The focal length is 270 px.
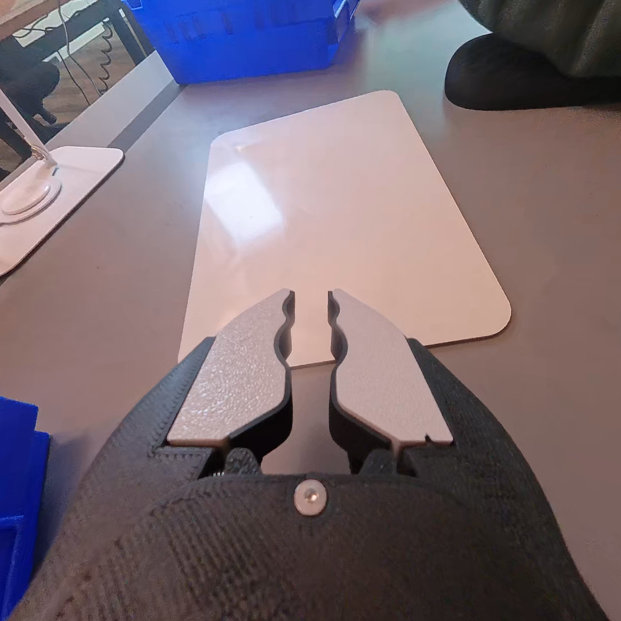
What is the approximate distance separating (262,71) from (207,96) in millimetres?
93

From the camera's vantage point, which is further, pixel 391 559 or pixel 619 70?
pixel 619 70

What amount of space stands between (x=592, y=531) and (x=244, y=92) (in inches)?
21.74

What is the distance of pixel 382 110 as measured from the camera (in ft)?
1.010

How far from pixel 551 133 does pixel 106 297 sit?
42.6 cm

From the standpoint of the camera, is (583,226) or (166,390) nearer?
(166,390)

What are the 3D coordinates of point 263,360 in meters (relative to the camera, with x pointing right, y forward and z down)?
(-0.015, 0.085, 0.016)

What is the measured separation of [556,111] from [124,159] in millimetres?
497

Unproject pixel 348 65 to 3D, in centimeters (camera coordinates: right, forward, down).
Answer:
(5.2, 37.9, -33.9)

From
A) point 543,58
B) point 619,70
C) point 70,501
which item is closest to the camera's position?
point 70,501

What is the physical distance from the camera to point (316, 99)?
35.1 centimetres

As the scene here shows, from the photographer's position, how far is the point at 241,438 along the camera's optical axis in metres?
0.065

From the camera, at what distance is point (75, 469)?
0.179 m

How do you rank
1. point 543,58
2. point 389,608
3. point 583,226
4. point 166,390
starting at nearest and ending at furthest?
point 389,608 → point 166,390 → point 583,226 → point 543,58

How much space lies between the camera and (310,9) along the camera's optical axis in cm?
33.2

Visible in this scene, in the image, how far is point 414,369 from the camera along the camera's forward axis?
82 millimetres

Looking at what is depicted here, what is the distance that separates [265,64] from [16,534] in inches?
21.63

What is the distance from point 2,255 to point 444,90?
0.528 m

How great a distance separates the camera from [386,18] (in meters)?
0.429

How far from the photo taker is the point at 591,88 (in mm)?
244

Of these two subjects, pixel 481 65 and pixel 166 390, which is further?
pixel 481 65

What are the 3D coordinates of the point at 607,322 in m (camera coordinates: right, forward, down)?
(0.175, 0.159, 0.008)

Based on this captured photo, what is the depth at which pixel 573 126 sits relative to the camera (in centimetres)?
24.0
